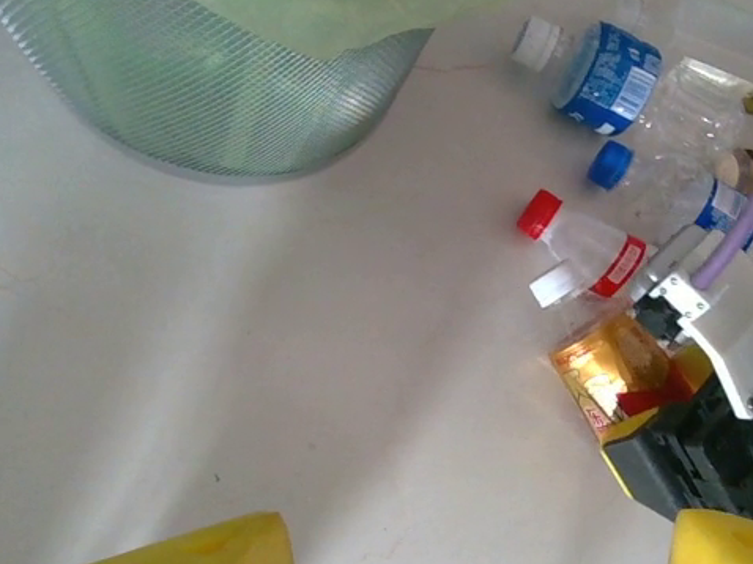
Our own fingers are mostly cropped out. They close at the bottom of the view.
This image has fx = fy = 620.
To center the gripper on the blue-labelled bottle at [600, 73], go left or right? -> right
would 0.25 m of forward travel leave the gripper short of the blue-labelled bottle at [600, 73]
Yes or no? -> yes
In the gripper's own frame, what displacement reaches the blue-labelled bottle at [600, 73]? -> 0.078 m right; 0.040 m up; 0.346 m forward
